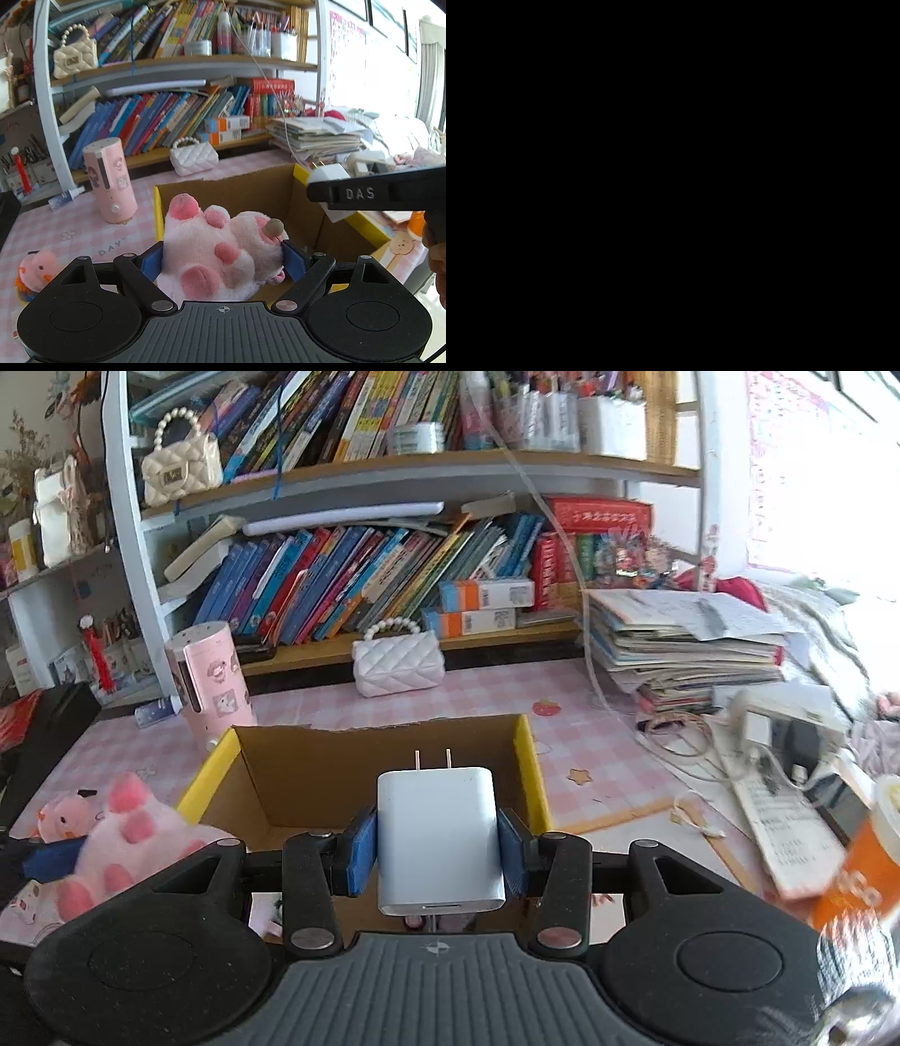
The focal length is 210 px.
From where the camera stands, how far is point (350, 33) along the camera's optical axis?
1.021m

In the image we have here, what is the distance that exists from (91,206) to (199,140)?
15.23 inches

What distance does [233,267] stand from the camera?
111mm

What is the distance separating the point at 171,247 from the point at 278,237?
0.069 metres

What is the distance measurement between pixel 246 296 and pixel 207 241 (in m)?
0.041

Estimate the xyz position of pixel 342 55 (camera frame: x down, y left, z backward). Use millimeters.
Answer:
(-853, -790, -1075)

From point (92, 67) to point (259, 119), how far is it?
2.051ft

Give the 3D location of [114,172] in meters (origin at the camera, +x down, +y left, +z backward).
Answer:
(-0.019, 0.201, -0.359)

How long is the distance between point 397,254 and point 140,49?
0.800m

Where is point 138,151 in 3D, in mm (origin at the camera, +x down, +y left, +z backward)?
(-97, 269, -632)

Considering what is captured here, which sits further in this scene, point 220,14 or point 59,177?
point 220,14

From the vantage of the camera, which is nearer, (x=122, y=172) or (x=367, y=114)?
(x=122, y=172)

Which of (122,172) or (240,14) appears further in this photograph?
(240,14)

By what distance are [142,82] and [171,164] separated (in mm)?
288

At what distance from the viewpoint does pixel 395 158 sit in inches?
47.34

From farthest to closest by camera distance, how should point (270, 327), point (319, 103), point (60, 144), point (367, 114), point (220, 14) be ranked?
point (367, 114)
point (319, 103)
point (220, 14)
point (60, 144)
point (270, 327)

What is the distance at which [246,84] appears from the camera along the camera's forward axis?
76.0cm

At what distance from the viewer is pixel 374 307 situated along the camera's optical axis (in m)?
0.047

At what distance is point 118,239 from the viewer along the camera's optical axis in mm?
357

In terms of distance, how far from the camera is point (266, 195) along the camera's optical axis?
0.355m

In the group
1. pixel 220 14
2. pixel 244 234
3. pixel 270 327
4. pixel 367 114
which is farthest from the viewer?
pixel 367 114

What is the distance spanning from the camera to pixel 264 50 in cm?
57.6

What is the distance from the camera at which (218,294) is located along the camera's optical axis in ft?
0.336
